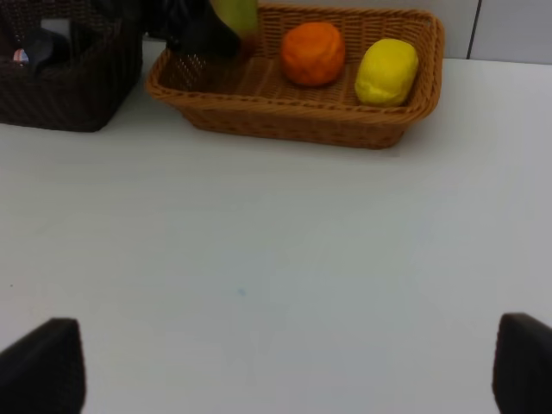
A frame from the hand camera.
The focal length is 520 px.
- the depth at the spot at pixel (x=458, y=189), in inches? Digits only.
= 19.7
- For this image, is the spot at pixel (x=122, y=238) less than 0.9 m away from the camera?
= Yes.
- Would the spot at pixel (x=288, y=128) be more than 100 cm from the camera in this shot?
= No.
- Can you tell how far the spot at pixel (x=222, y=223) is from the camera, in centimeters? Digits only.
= 49.7
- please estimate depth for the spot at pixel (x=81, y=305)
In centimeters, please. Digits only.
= 44.9
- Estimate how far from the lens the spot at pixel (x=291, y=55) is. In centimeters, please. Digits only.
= 56.9
